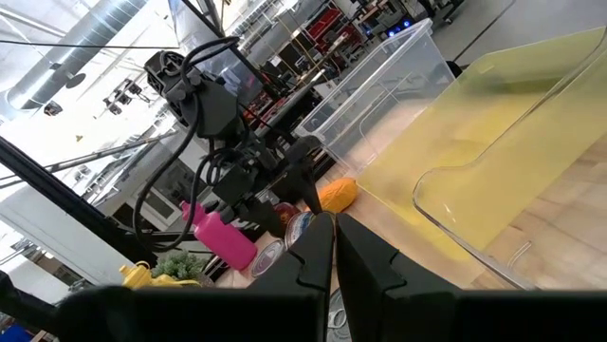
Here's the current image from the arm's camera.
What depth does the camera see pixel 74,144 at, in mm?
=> 4212 mm.
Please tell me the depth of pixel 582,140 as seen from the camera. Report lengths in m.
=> 0.275 m.
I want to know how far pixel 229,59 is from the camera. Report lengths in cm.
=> 109.4 cm.
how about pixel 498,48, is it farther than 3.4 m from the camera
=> No.
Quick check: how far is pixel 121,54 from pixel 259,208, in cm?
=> 482.7 cm.
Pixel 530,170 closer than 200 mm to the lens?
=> No.
